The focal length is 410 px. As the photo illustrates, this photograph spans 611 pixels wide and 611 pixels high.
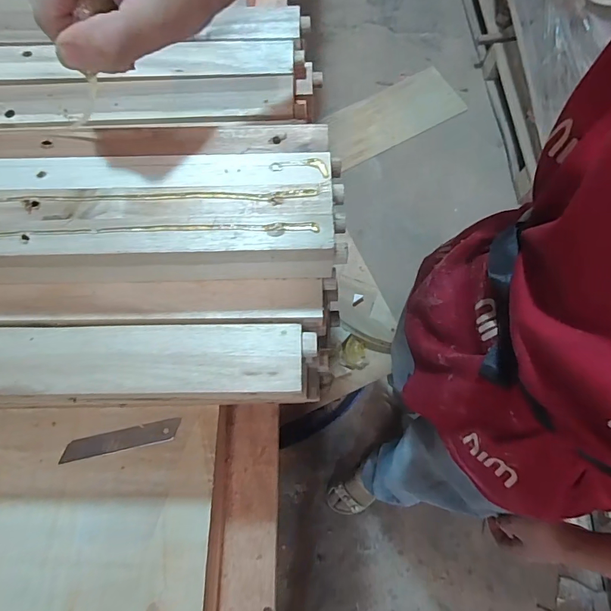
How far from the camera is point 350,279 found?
0.829 metres

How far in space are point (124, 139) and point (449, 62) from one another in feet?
6.148

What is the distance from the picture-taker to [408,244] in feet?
4.571

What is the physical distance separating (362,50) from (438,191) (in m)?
0.674

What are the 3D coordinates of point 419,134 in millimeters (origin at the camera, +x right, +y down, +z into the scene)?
(429, -642, 1537)

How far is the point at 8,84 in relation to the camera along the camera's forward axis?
1.086 feet

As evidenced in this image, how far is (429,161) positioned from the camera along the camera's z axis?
1505 millimetres

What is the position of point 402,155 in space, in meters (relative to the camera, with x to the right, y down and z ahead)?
(0.360, -0.556, 1.511)

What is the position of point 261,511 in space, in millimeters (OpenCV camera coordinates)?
(-41, 193, 381)

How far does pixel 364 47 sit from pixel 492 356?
164.9 cm

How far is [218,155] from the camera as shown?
23.1cm

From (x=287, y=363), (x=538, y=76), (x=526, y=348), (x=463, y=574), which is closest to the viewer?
(x=287, y=363)

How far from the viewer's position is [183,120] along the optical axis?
0.315m

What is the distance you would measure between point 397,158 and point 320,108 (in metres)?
0.384

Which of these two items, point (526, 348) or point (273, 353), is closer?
point (273, 353)

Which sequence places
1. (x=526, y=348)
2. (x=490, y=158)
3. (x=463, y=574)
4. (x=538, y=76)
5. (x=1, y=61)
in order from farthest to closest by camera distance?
(x=490, y=158), (x=538, y=76), (x=463, y=574), (x=1, y=61), (x=526, y=348)

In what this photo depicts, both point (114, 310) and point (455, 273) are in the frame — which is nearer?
point (114, 310)

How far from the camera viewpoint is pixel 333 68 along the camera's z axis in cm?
162.4

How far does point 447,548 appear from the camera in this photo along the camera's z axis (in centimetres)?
111.5

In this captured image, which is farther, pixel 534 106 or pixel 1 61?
pixel 534 106

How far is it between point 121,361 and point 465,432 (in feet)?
1.157

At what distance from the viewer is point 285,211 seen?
0.220m

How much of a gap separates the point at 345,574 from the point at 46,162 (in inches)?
46.70
